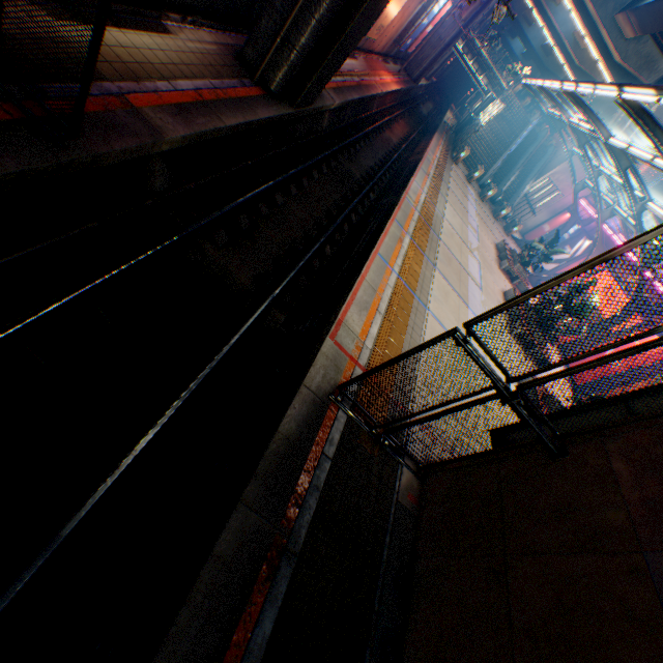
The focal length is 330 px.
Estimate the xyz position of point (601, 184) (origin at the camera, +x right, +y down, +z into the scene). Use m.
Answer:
(26.81, -14.56, 32.94)

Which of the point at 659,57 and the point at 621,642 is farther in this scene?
the point at 659,57

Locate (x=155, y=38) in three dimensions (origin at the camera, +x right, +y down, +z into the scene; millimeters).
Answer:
(-3691, -6152, 6969)

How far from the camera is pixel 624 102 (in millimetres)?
8867

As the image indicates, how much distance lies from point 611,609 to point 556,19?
5526 cm

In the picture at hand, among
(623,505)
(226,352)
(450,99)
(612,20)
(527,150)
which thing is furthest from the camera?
(450,99)

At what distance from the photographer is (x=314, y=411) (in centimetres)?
537

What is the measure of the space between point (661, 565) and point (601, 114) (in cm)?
4750

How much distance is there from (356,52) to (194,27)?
52.6 feet

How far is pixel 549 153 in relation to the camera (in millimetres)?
35969

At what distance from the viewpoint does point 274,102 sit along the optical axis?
953 centimetres

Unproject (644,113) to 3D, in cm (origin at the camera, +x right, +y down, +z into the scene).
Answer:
(838, -583, 887)

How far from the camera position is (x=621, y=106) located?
888cm

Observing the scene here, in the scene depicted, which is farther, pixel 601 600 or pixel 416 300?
pixel 416 300

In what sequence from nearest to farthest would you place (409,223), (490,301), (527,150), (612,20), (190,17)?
(190,17) → (409,223) → (490,301) → (612,20) → (527,150)

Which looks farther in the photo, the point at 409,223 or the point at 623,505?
the point at 409,223

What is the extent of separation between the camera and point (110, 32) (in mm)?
6090

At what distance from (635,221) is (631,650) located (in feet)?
64.0

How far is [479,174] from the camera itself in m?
27.6

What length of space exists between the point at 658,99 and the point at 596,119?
9.72m

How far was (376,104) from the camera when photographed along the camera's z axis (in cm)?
2167

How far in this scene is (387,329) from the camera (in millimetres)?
8102

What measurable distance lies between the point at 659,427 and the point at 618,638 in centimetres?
246
